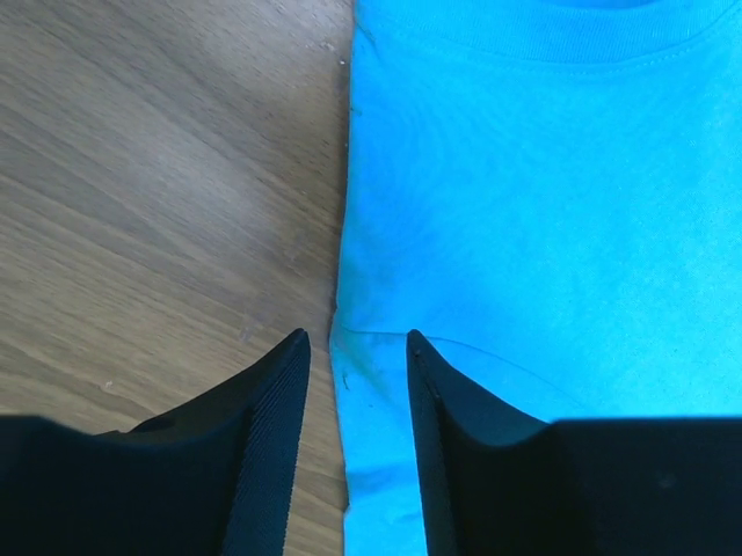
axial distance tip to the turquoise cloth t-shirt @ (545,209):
2 in
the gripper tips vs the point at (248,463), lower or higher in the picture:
higher
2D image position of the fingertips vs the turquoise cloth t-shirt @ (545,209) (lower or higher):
lower
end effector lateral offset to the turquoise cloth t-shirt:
3 in to the right
